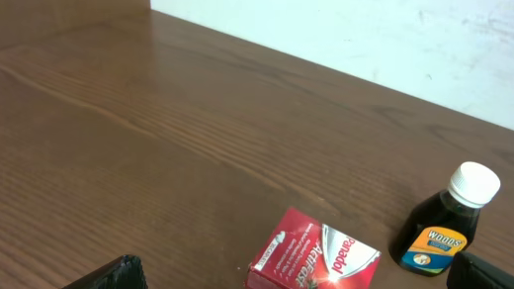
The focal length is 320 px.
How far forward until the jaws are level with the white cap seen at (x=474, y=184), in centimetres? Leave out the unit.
12.8
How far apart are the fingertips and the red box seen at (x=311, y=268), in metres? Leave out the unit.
0.155
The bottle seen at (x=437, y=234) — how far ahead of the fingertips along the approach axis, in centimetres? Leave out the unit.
13.5
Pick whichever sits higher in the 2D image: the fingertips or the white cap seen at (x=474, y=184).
the white cap seen at (x=474, y=184)
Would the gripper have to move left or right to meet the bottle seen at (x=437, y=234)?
right
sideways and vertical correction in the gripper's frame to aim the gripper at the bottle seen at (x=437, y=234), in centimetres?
right 12.1, down 9.8
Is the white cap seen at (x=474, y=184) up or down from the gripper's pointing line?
down
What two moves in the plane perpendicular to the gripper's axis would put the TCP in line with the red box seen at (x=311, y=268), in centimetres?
right 1.8, down 10.9
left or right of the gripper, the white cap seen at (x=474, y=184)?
right
